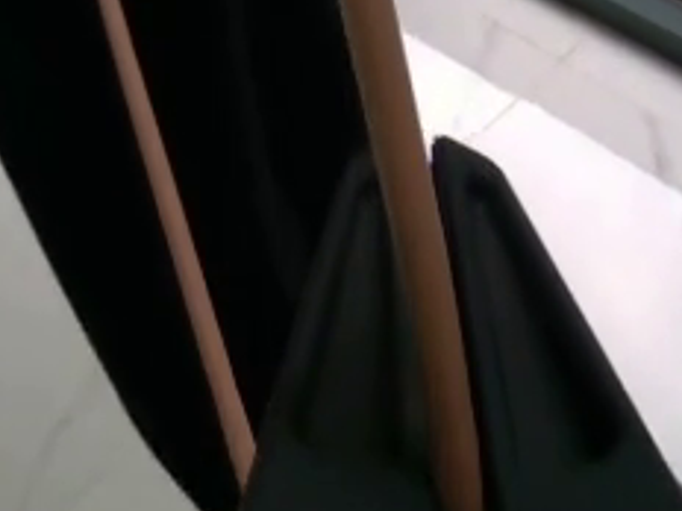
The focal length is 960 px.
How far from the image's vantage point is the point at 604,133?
136.2cm

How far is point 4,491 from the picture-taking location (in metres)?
1.10

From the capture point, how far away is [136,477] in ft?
3.66

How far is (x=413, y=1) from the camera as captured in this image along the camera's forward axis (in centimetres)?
150.9

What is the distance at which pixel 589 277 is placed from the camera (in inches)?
49.10

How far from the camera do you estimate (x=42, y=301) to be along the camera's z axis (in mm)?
1243

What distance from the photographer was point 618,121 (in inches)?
53.95

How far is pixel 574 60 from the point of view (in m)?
1.43

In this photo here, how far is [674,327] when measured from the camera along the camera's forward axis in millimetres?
1205
